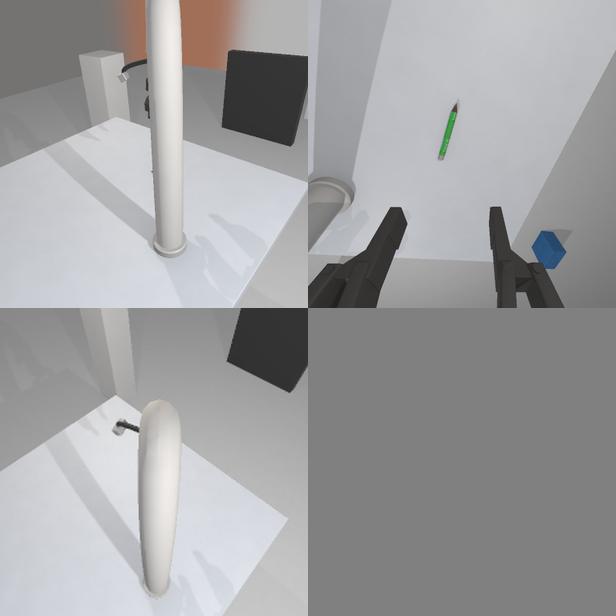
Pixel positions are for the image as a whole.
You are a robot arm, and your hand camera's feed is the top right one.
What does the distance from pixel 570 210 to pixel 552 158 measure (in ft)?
5.610

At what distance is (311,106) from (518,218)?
0.534m

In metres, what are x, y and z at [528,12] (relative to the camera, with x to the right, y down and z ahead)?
(0.113, -0.240, 0.281)

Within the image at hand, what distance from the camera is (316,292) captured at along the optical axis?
8.4 cm

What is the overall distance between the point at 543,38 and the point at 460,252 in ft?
1.903

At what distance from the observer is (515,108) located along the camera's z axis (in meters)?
0.350

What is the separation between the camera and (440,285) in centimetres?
206.9

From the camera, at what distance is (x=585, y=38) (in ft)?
0.988

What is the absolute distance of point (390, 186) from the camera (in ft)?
1.341

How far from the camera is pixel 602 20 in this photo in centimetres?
29.0

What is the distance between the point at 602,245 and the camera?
2043 millimetres

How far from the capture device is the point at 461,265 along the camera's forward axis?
1.940 m

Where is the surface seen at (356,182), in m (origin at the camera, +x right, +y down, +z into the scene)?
(-0.230, 0.063, 0.397)

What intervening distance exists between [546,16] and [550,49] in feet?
0.168
